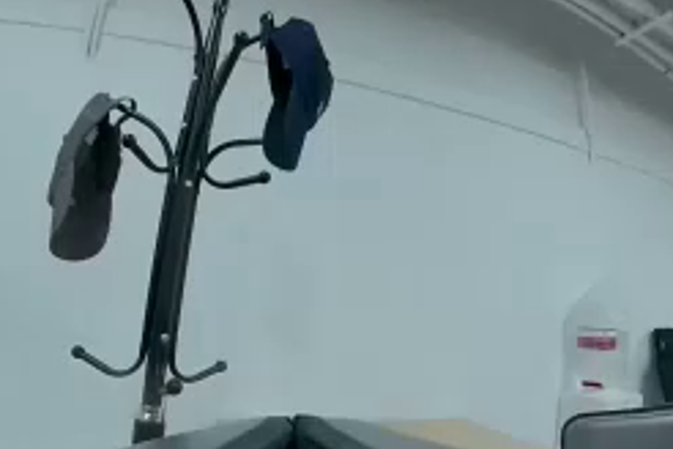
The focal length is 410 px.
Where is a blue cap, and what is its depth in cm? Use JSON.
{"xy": [294, 83], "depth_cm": 67.1}
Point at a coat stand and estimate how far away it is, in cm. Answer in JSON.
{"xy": [179, 217], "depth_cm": 66.6}
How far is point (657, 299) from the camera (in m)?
2.012
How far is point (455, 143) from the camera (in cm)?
183.9
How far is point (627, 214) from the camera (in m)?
2.061
